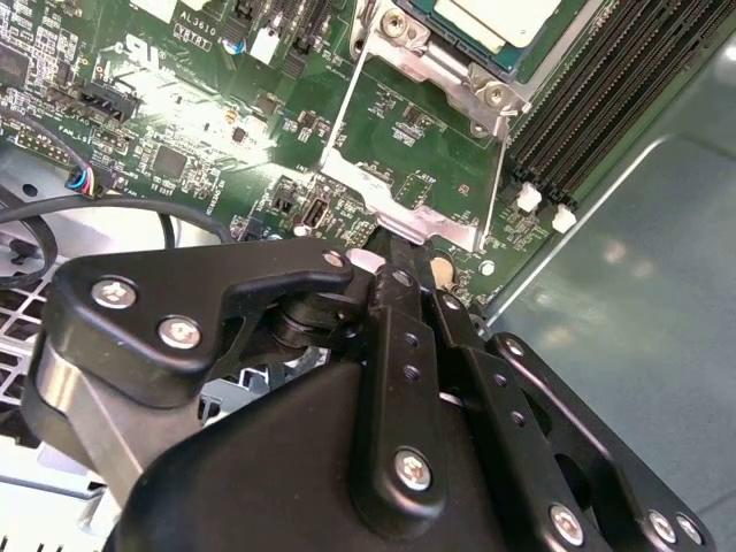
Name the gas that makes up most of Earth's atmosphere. Nitrogen
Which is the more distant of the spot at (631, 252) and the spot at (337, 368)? spot at (631, 252)
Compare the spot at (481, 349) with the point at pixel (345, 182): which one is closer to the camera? spot at (481, 349)
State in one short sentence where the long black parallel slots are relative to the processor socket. The long black slots are to the right of the processor socket.
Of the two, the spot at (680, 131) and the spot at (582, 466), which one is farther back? spot at (680, 131)
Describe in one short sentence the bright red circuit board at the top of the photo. The circuit board is green, not bright red, and is covered in small electronic components.
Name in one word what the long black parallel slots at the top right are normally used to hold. Memory
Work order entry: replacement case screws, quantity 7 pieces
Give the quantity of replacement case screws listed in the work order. 7 pieces
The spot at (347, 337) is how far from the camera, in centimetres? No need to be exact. 11
